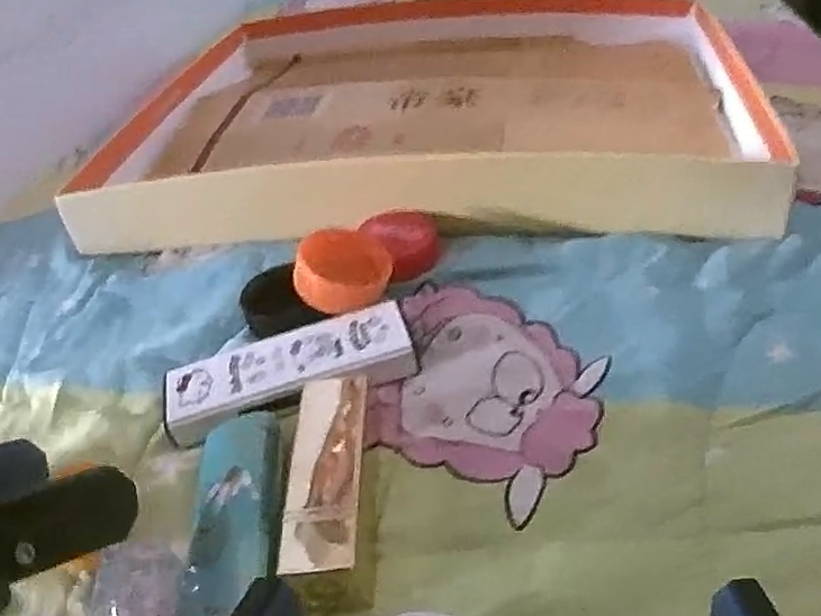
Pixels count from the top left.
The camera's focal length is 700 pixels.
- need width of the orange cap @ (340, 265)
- Roughly 3.0 cm
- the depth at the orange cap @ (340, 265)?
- Roughly 20.8 cm
